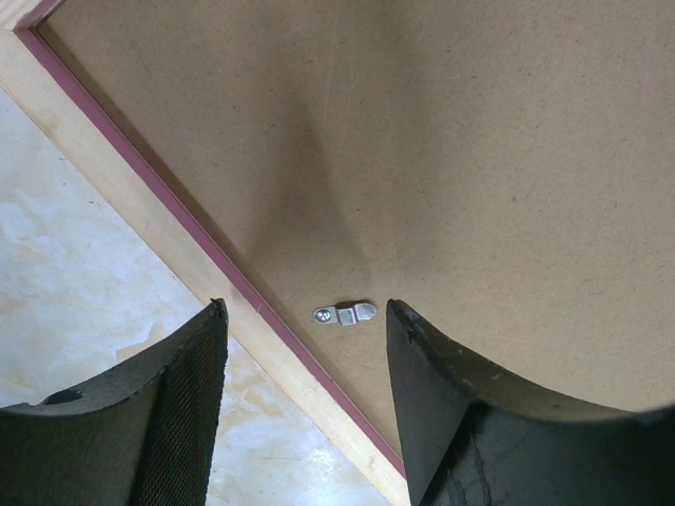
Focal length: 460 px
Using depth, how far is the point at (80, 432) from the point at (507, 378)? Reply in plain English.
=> Going straight from the point at (80, 432) to the point at (507, 378) covers 7.2cm.
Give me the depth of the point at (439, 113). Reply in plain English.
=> In this image, the depth of the point at (439, 113) is roughly 13.8cm.
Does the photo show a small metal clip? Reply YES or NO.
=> YES.
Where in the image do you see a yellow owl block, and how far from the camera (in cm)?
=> The camera can't see the yellow owl block from here.
